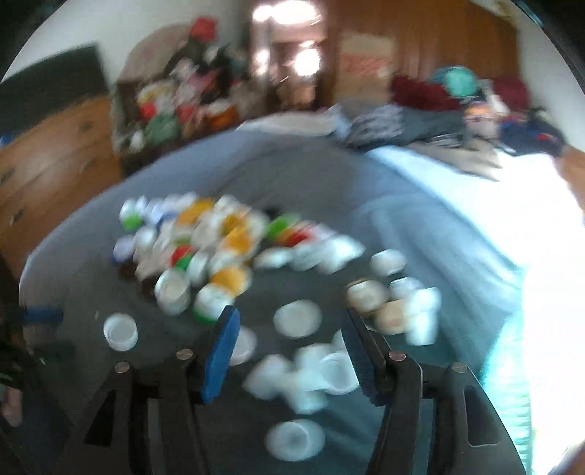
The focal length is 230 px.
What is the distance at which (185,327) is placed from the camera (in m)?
0.168

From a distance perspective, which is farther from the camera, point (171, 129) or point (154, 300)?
point (171, 129)

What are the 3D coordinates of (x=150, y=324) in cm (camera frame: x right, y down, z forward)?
(-12.2, 6.3, 16.6)

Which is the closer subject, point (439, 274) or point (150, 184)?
point (439, 274)

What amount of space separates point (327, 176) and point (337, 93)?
1310mm

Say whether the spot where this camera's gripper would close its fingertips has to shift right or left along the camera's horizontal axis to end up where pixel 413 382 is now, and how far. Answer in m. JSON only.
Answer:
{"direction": "right", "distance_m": 0.040}

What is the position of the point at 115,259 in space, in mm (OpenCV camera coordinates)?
(-214, 9, 221)

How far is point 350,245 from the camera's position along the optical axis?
256 millimetres

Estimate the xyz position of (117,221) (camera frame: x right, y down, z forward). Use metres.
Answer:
(-0.283, -0.053, 0.294)

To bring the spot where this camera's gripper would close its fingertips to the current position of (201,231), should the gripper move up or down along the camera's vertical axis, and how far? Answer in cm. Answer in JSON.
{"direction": "up", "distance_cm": 6.1}

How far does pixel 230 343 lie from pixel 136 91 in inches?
63.72

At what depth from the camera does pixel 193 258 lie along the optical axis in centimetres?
20.4

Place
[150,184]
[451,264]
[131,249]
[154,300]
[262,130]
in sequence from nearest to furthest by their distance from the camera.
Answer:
[154,300], [131,249], [451,264], [150,184], [262,130]

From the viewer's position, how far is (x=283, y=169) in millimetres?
470

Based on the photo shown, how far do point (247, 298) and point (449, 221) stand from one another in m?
0.414

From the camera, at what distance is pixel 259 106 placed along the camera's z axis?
67.29 inches

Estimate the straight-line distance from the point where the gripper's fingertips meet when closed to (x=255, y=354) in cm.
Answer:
5.5

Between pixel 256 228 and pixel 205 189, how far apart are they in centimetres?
18.5

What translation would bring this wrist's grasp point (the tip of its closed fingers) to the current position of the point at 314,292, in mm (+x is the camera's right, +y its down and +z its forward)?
(25, 2, 84)

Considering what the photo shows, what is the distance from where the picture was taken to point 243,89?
1521mm

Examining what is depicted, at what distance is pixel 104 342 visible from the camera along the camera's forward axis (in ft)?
0.466

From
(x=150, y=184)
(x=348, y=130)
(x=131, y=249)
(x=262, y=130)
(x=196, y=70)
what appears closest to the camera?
(x=131, y=249)

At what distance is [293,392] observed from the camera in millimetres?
129

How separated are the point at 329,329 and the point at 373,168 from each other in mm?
498

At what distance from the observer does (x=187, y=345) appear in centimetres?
15.6

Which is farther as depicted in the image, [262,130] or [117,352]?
[262,130]

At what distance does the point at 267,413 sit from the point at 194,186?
386 millimetres
